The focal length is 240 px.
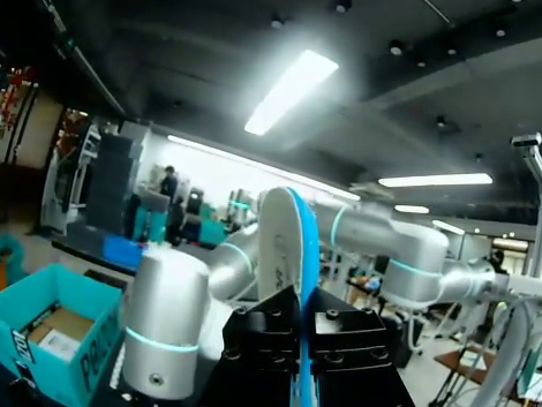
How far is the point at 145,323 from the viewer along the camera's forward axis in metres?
0.233

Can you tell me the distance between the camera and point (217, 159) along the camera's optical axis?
4.569 m

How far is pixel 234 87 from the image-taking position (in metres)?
3.277

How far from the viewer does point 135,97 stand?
163.69 inches

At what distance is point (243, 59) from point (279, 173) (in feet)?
8.138

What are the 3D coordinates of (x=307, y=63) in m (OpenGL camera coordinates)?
(0.254, 1.089, -1.666)

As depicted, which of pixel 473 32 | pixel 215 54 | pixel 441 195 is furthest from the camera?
pixel 441 195

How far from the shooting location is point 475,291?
0.463 metres

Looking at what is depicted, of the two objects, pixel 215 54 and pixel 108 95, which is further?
pixel 108 95

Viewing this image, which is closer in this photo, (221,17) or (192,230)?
(221,17)

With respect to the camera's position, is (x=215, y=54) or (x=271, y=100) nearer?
(x=271, y=100)

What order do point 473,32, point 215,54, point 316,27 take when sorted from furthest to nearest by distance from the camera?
1. point 215,54
2. point 316,27
3. point 473,32

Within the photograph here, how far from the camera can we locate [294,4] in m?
1.621

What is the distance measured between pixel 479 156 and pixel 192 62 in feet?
14.694

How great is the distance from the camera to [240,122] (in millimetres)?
4393

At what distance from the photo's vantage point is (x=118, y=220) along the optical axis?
1522 millimetres

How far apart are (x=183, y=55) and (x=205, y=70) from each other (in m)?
0.413

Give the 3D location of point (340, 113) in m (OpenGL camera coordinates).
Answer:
(0.843, 1.120, -2.792)

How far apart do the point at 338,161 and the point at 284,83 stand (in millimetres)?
3050

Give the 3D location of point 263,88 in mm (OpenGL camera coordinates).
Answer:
(-138, 1588, -3115)

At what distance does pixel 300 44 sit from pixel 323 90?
0.774 m

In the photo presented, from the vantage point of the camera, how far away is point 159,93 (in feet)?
13.265

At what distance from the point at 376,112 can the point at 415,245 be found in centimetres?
251.8
